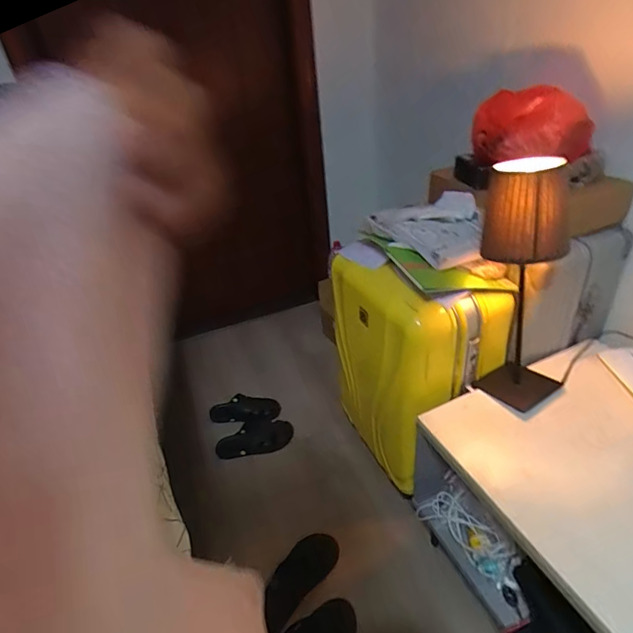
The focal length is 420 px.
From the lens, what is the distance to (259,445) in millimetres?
1388

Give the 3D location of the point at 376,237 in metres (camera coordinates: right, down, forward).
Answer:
(0.144, -0.188, 1.005)

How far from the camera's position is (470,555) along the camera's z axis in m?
0.87

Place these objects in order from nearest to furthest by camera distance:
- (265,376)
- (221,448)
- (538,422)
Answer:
1. (538,422)
2. (221,448)
3. (265,376)

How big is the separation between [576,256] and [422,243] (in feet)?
0.99

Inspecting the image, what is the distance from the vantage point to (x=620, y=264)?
911 mm

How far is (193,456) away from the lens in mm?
1362

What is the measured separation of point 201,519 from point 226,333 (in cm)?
79.5

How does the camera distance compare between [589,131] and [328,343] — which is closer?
[589,131]

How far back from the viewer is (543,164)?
0.72m

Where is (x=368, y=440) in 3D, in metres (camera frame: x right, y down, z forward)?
(0.162, 0.388, 1.319)

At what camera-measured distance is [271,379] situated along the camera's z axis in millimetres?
1528

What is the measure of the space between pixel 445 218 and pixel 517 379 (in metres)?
0.39

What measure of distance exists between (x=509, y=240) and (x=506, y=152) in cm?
29.8

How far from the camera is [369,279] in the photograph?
1.04 meters

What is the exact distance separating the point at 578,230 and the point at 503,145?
0.787ft

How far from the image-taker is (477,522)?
89.6cm

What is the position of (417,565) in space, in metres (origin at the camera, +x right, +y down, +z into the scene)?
(0.229, 0.565, 0.960)

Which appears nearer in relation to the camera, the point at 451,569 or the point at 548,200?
the point at 548,200

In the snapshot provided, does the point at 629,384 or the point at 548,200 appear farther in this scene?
the point at 629,384

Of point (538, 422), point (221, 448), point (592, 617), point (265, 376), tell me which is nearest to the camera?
point (592, 617)

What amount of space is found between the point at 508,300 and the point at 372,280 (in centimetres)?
31.0

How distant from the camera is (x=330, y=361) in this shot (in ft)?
5.08
